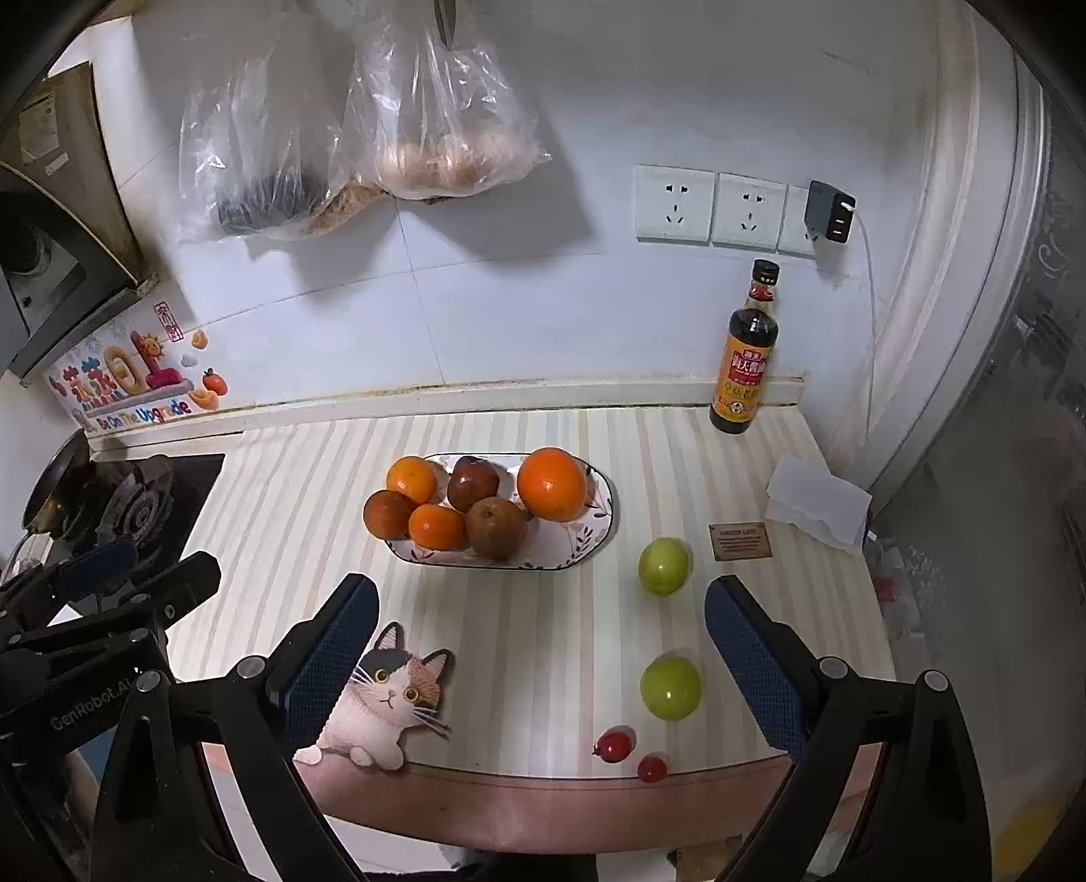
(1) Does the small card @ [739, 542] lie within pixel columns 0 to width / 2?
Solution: no
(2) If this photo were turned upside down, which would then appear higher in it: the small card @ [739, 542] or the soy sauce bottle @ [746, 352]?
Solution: the small card
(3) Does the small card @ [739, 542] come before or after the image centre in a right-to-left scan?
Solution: before
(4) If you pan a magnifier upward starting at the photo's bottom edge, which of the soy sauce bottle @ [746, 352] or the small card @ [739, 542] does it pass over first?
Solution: the small card
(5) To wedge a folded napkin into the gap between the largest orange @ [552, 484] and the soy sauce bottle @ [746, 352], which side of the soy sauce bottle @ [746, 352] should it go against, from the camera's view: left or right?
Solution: left
